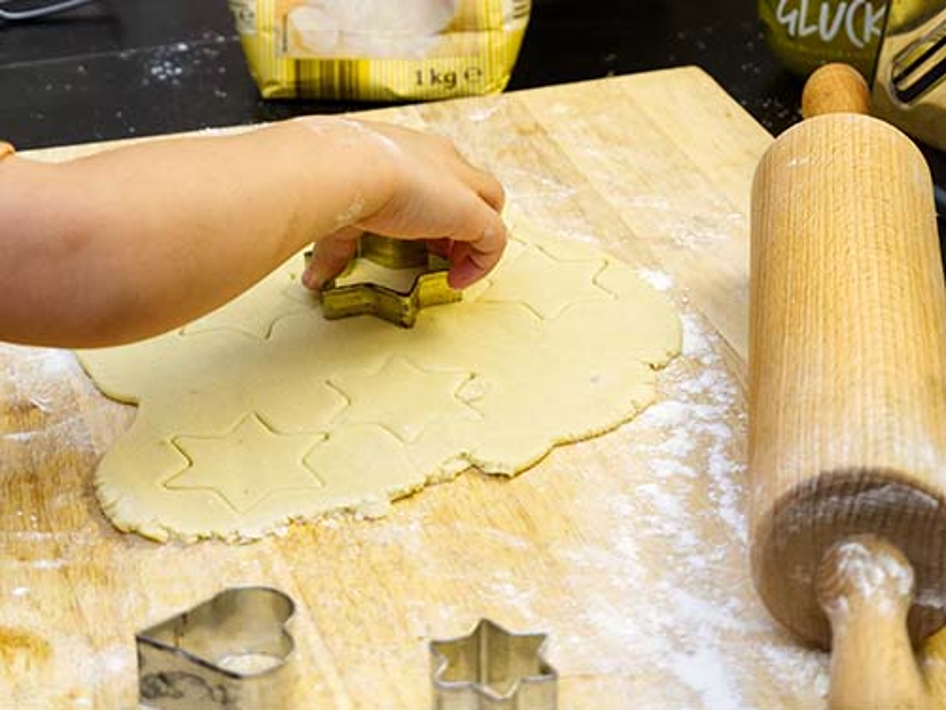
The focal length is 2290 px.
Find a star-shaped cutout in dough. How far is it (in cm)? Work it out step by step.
Position in the image: (246, 464)
Edges: (165, 481), (324, 438)
Size in the image = sqrt((324 - 165)^2 + (481 - 438)^2) = 165 px
True size ≈ 6.5 cm
Distance = focal length * true size / size in the image = 2290 * 6.5 / 165 = 90.2 cm
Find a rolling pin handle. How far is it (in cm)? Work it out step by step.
Position in the image: (835, 91)
Edges: (803, 95), (869, 89)
Size in the image = sqrt((869 - 803)^2 + (95 - 89)^2) = 66 px
True size ≈ 2.9 cm
Distance = focal length * true size / size in the image = 2290 * 2.9 / 66 = 100.6 cm
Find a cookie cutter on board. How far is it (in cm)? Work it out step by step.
Position in the image: (388, 296)
Edges: (322, 294), (449, 269)
Size in the image = sqrt((449 - 322)^2 + (294 - 269)^2) = 129 px
True size ≈ 5.6 cm
Distance = focal length * true size / size in the image = 2290 * 5.6 / 129 = 99.4 cm
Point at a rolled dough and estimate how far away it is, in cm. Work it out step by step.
Position in the image: (375, 390)
Edges: (103, 459), (676, 322)
Size in the image = sqrt((676 - 103)^2 + (459 - 322)^2) = 589 px
True size ≈ 24.2 cm
Distance = focal length * true size / size in the image = 2290 * 24.2 / 589 = 94.1 cm
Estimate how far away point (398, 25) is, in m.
1.20
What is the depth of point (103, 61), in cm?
130.7
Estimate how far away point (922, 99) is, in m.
1.05
